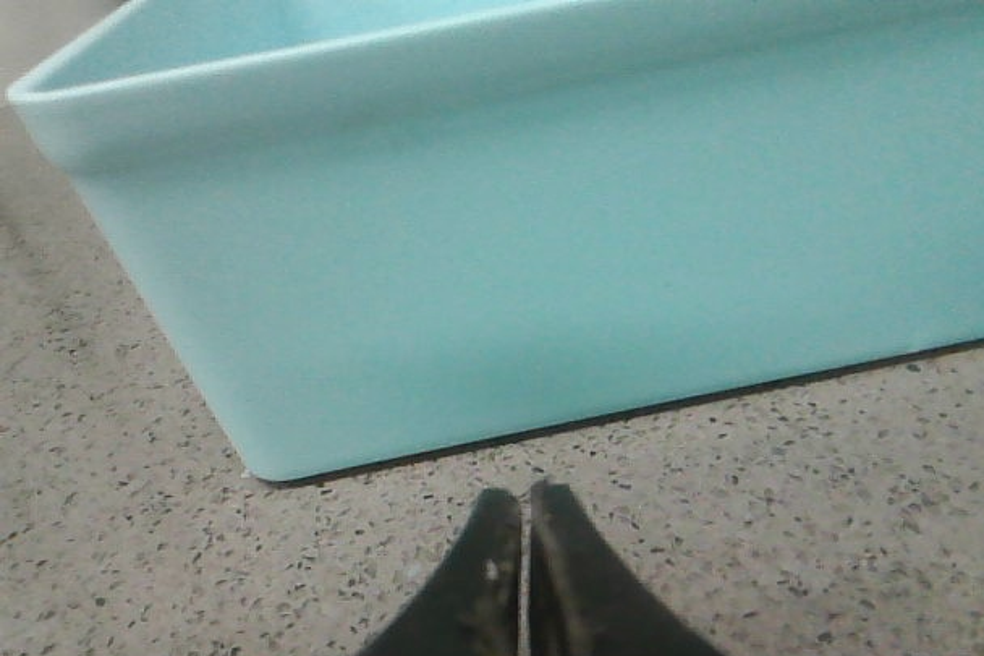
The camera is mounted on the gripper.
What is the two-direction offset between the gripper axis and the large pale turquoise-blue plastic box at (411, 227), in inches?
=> To line the gripper up with the large pale turquoise-blue plastic box at (411, 227) in its own frame, it should move 0.8 in to the left and 1.6 in up.
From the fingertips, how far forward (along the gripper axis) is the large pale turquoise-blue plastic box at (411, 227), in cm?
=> The large pale turquoise-blue plastic box at (411, 227): 5.7 cm.
